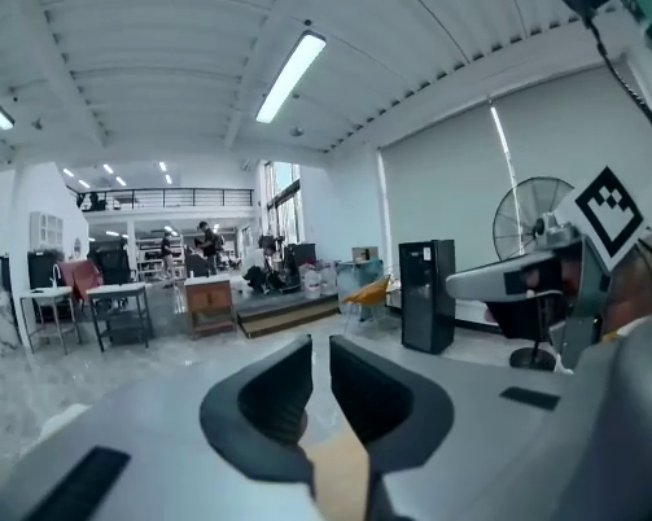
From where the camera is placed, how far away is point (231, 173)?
546.5 centimetres

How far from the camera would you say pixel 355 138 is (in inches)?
113.97

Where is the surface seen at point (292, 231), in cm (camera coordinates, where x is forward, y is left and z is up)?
(606.4, 106.8, 91.5)

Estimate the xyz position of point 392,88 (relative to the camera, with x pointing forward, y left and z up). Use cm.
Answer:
(179.4, -83.9, 206.6)

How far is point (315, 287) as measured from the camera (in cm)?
342.5

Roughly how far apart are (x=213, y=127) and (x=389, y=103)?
2.54 m

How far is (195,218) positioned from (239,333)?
4.42m

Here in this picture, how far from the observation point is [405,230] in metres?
2.79

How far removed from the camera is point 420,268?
1684 mm

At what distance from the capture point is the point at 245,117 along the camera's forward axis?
83.75 inches

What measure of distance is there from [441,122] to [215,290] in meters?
3.77

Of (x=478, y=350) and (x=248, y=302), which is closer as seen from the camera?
(x=478, y=350)

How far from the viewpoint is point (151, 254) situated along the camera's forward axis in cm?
509.5

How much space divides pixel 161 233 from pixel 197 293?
4964 millimetres

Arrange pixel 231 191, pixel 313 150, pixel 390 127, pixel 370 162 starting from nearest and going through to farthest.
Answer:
pixel 390 127
pixel 370 162
pixel 313 150
pixel 231 191

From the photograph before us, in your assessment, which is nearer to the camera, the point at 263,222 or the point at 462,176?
the point at 462,176

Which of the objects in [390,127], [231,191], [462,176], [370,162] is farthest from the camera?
[231,191]

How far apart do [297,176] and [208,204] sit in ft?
9.44

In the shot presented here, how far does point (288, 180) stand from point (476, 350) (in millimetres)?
6092

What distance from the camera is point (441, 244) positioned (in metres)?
1.58

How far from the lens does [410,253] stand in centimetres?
175.1

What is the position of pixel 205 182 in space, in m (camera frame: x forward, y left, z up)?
(5.054, 3.686, 2.327)

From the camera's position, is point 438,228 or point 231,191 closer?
point 438,228
